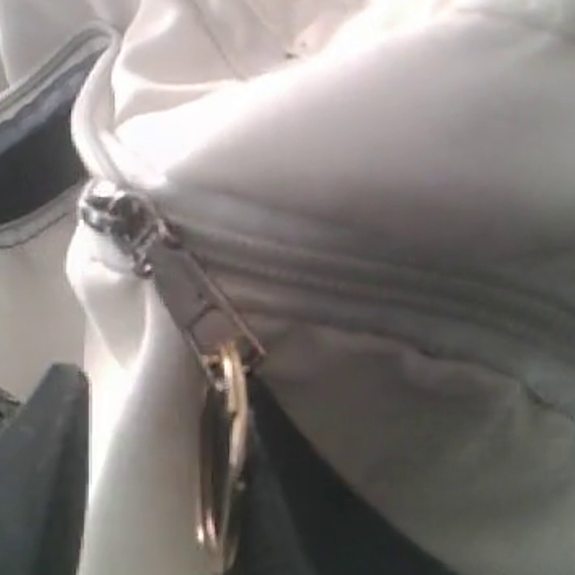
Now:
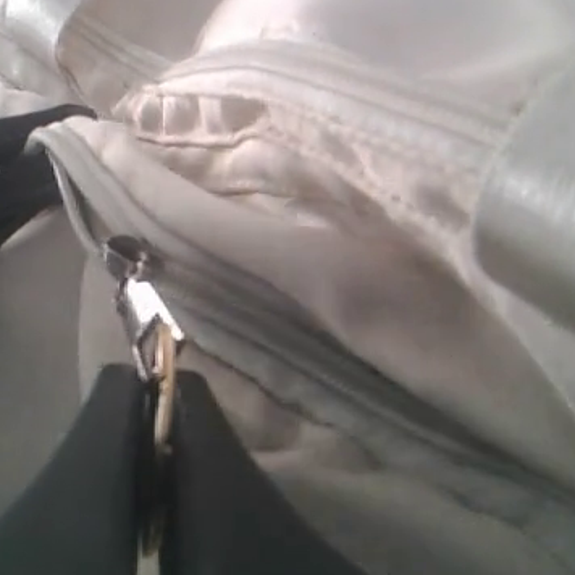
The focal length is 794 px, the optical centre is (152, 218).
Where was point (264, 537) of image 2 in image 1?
on the gripper
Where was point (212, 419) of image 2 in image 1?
on the gripper
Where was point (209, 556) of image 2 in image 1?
on the gripper
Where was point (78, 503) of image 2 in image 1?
on the gripper
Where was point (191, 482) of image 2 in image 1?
on the gripper
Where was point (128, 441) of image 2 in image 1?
on the gripper
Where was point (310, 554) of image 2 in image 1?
on the gripper
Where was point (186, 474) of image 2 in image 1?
on the gripper
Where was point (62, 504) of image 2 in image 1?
on the gripper
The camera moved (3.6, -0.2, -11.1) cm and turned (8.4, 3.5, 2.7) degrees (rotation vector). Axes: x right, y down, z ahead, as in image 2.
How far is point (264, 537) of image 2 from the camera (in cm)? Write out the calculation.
In image 1: it moves with the camera, so can't triangulate
Estimated depth ~ 7.5 cm
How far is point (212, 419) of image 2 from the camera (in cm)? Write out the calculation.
In image 1: it moves with the camera, so can't triangulate
Estimated depth ~ 9.9 cm
